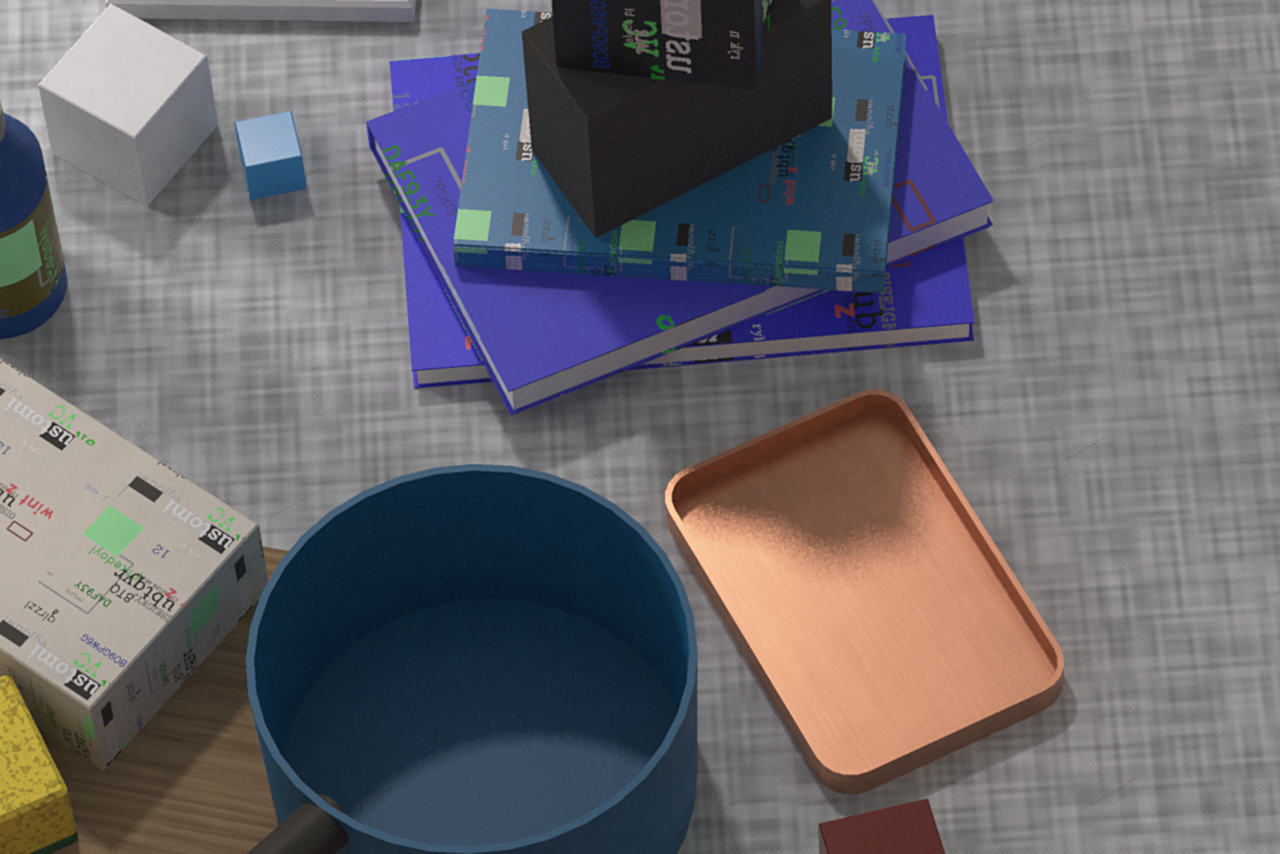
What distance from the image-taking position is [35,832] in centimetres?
230.5

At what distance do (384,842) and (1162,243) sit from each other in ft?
1.499

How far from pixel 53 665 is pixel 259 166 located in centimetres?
26.4

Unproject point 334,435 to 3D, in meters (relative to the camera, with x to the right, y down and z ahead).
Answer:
(-0.123, 0.003, 2.425)

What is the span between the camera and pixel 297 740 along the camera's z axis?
7.687 feet

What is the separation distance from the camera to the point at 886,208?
242.0cm

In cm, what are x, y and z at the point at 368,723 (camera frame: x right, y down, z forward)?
(-10.6, 11.6, 234.6)

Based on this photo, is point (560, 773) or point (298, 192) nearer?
point (560, 773)

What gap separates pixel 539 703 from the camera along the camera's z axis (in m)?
2.348

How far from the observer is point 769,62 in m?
2.387

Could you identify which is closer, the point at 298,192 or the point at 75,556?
the point at 75,556

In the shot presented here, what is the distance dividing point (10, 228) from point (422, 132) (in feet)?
0.595

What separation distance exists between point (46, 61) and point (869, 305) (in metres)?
0.372

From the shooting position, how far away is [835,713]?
234.4cm

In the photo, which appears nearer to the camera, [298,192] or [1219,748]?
[1219,748]

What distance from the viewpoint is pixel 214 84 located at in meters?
2.522

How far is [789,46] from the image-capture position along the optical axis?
2386mm
